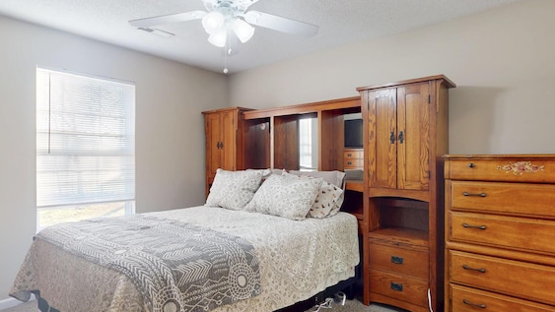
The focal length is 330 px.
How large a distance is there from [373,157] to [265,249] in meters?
1.33

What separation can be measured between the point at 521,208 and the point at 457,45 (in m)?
1.51

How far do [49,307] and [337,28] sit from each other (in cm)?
314

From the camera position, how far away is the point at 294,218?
267 centimetres

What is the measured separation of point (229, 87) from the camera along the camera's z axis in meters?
4.83

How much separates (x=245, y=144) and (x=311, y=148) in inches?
34.6

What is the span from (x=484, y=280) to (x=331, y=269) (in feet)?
3.35

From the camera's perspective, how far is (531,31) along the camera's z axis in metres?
2.50

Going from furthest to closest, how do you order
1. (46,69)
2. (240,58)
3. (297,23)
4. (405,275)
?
(240,58)
(46,69)
(405,275)
(297,23)

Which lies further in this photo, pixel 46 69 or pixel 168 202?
pixel 168 202

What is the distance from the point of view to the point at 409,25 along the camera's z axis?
2984 millimetres

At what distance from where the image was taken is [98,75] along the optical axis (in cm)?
346

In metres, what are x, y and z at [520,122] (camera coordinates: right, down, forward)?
(1.89, -0.26, 2.54)

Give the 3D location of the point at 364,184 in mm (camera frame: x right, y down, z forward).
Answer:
(764, 252, 2889)

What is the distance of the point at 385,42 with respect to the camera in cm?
326

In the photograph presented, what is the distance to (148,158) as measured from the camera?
388 cm

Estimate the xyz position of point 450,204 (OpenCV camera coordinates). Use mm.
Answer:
(1231, 343, 2324)

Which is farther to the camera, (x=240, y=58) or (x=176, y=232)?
(x=240, y=58)

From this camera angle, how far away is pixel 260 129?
431cm

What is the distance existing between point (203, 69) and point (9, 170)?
245 cm

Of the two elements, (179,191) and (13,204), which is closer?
(13,204)

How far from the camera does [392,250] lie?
107 inches

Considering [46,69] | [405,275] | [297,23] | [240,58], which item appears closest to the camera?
[297,23]
